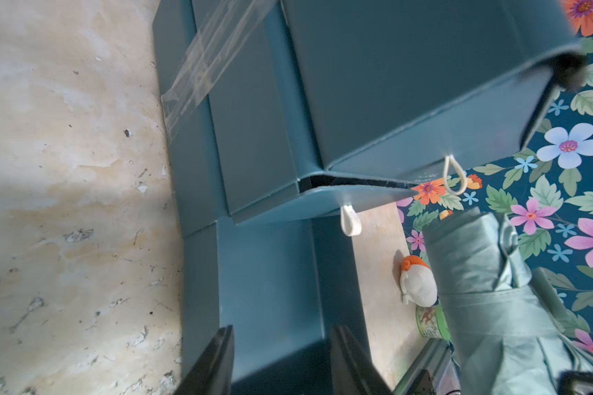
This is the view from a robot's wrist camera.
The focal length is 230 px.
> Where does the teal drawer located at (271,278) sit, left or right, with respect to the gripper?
left
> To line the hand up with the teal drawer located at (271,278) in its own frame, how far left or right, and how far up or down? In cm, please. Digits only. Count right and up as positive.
(-1.7, -8.6)
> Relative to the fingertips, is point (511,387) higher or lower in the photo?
lower
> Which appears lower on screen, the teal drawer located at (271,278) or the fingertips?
the fingertips
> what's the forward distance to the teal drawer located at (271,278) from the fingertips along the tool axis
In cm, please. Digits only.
12.4
